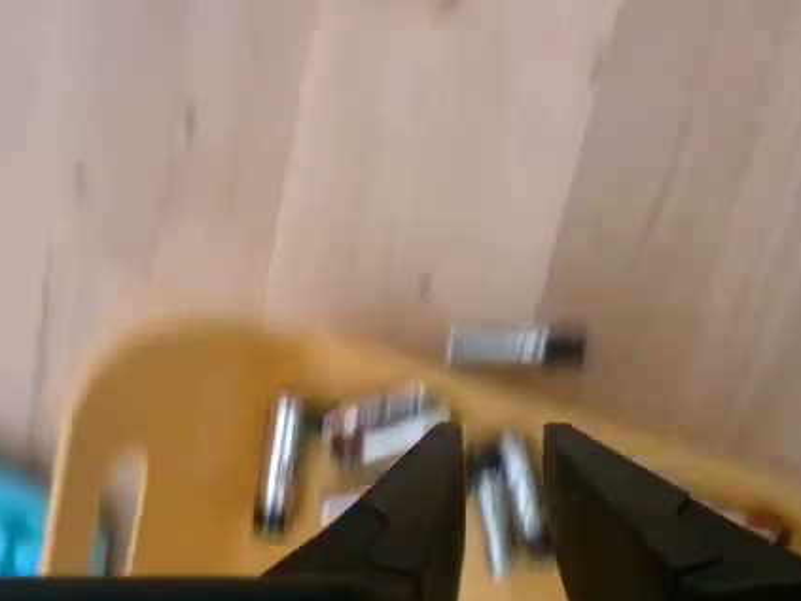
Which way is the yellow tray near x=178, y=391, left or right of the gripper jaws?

left

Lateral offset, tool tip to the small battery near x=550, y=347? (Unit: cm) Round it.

2 to the right

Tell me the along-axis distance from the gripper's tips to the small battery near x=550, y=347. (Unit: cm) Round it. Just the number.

9

